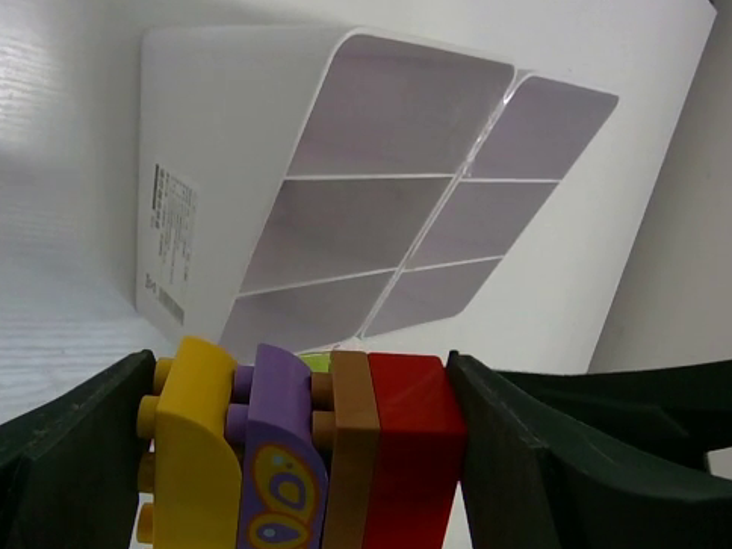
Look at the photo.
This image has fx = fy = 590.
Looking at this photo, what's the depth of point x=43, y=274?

approximately 257 millimetres

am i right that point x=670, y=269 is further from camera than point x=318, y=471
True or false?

true

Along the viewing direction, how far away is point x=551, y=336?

approximately 673 millimetres

